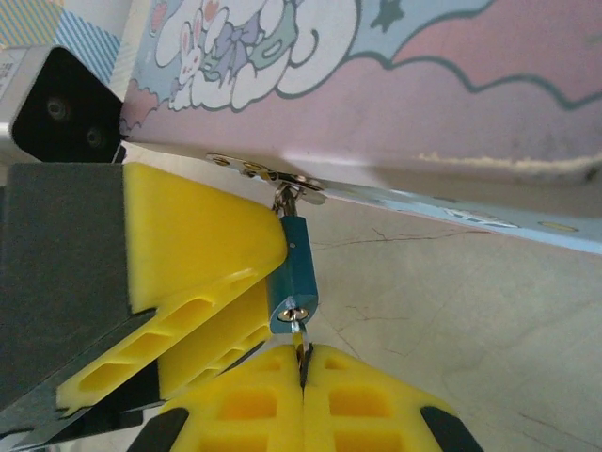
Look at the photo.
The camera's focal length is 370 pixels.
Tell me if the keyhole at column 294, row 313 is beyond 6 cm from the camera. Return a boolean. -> true
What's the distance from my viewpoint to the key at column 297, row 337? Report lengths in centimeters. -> 9.0
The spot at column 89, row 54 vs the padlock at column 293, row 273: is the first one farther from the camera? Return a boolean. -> true
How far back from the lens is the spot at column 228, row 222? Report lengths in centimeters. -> 8.6
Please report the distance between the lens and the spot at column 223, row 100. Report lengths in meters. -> 0.088
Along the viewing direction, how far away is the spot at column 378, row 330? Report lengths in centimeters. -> 12.9
